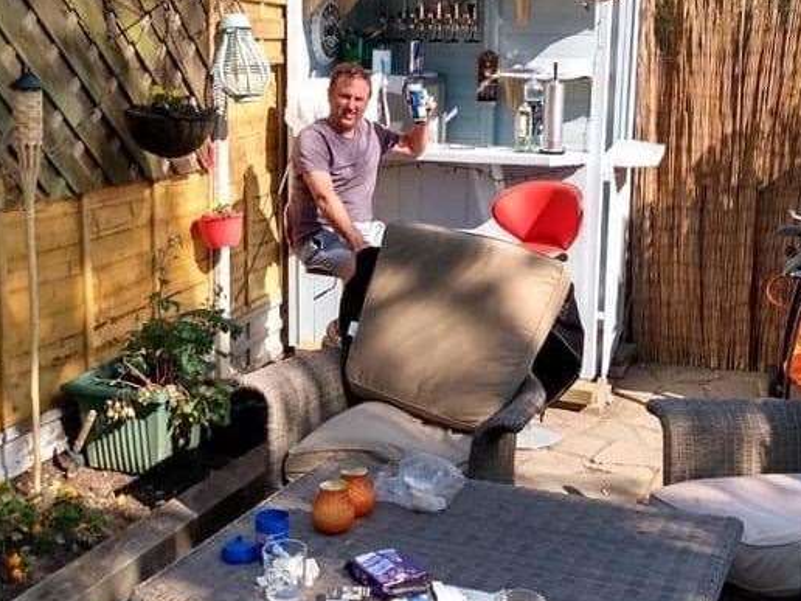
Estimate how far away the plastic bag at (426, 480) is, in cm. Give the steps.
Edge pixels: (375, 481), (466, 481)
Physical span: about 22.2 cm
Span in pixels = 466 - 375 = 91 px
Focal length: about 1140 px
Distance from the camera = focal length * physical span / span in pixels = 1140 * 22.2 / 91 = 278.1 cm
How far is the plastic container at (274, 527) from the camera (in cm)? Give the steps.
Edge pixels: (253, 525), (291, 525)
Physical span: about 8.2 cm
Span in pixels = 291 - 253 = 38 px
Distance from the camera = focal length * physical span / span in pixels = 1140 * 8.2 / 38 = 246.0 cm
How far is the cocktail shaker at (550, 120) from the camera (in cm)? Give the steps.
Edge pixels: (553, 78), (551, 154)
Physical span: about 34.0 cm
Span in pixels = sqrt((553 - 551)^2 + (154 - 78)^2) = 76 px
Distance from the camera = focal length * physical span / span in pixels = 1140 * 34.0 / 76 = 510.0 cm
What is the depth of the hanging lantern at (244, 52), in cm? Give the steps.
Edge pixels: (240, 12), (240, 101)
Physical span: about 37.0 cm
Span in pixels = 101 - 12 = 89 px
Distance from the camera = focal length * physical span / span in pixels = 1140 * 37.0 / 89 = 473.9 cm
